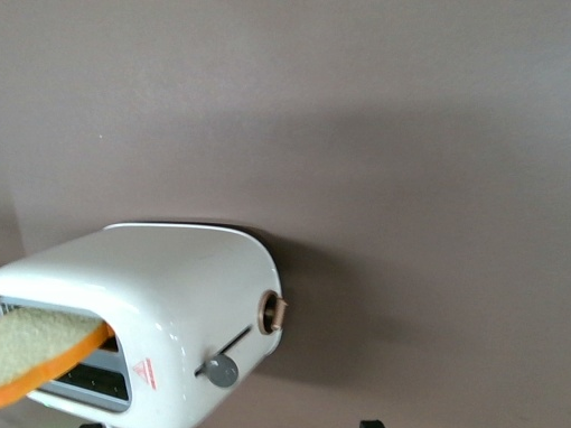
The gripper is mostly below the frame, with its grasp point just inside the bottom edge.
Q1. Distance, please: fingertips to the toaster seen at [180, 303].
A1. 14.9 cm.

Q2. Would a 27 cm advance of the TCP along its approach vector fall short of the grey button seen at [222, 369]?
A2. No.

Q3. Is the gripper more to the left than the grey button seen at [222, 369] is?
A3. No.

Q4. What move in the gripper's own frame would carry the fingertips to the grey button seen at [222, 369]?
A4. Left 1.9 cm, then down 3.0 cm, then forward 13.1 cm.

